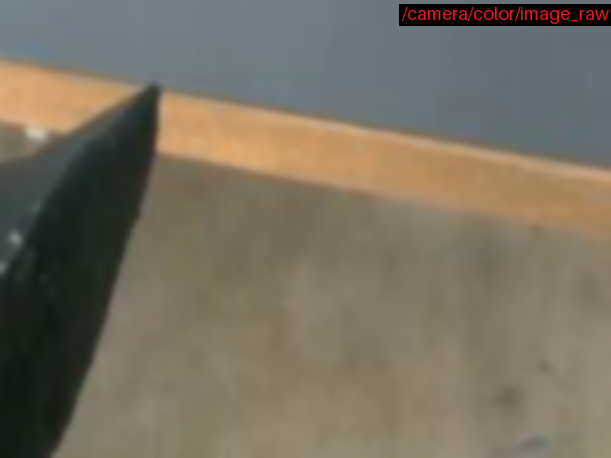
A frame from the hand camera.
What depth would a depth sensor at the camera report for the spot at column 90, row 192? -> approximately 10.7cm
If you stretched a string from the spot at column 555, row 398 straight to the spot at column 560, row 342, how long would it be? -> approximately 7.0cm
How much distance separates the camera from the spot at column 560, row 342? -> approximately 103.8cm
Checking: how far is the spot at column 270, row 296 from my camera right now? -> approximately 102.7cm
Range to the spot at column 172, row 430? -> approximately 92.8cm
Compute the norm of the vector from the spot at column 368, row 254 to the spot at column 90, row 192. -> approximately 97.5cm
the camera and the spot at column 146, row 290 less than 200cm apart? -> yes
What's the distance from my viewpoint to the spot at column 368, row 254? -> approximately 107.3cm
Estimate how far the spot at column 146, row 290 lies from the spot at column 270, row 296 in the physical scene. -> approximately 16.8cm
